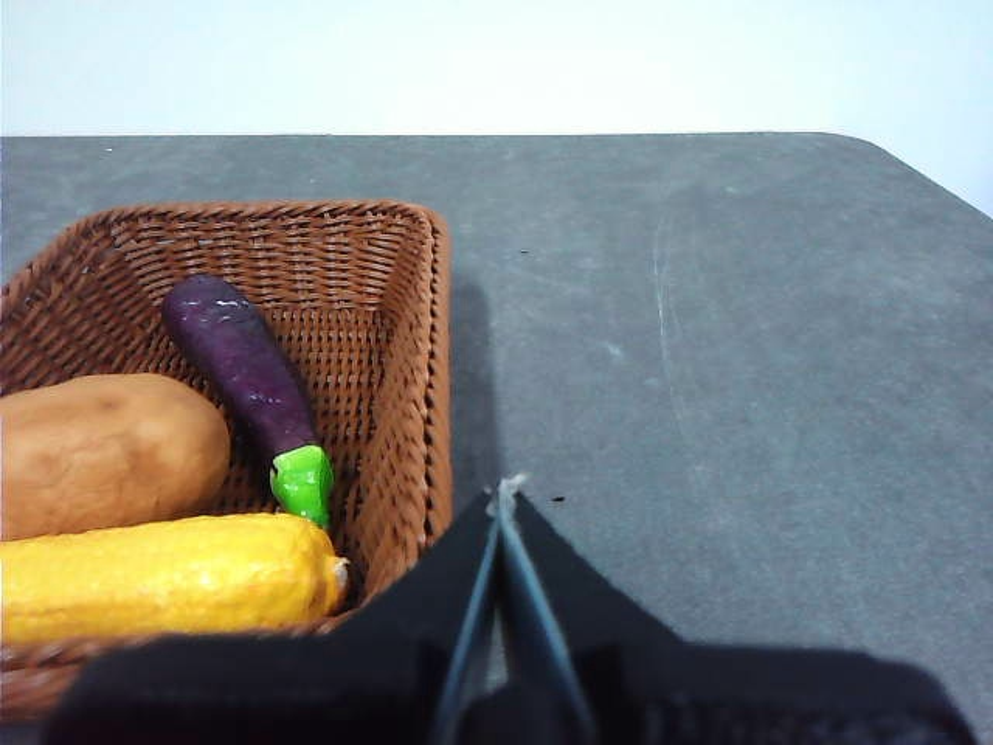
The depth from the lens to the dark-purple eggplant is 281 millimeters.
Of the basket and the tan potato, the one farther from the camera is the basket.
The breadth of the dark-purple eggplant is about 31 millimeters.
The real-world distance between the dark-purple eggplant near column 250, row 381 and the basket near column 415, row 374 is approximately 74 millimeters.
